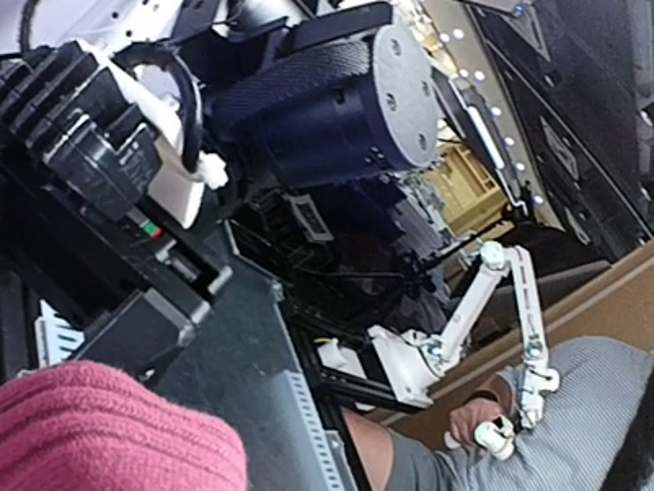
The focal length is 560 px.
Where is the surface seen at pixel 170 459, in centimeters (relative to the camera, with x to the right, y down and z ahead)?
(-2.9, 4.0, 9.7)

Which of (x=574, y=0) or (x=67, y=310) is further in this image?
(x=574, y=0)

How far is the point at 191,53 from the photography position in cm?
24.9

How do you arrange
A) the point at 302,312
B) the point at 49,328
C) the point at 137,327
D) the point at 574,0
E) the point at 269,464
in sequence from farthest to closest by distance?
the point at 574,0 > the point at 302,312 > the point at 269,464 > the point at 49,328 > the point at 137,327

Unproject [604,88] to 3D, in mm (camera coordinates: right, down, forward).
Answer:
(2142, -1202, 3854)

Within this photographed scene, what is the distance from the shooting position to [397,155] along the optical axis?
19.9cm

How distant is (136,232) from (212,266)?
2.8 centimetres

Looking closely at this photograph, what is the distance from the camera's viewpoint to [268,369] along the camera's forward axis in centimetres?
66.9

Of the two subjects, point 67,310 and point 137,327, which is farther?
point 67,310

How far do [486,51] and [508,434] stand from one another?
4681 mm

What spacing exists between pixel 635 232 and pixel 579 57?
4.856ft

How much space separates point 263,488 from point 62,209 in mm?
430

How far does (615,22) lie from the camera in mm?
3372

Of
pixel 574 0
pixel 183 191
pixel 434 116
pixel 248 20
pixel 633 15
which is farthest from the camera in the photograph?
pixel 574 0

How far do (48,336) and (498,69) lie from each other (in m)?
5.243

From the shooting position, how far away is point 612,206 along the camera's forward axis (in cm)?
438.3

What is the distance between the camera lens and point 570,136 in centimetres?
448.8

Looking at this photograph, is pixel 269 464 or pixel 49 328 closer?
pixel 49 328

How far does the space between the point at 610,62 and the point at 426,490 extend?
12.326 ft

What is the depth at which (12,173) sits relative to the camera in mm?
162

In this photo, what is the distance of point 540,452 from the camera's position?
970mm

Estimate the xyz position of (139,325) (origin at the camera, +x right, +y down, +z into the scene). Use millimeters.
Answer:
(-54, 23, 154)

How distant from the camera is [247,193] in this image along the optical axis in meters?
0.235
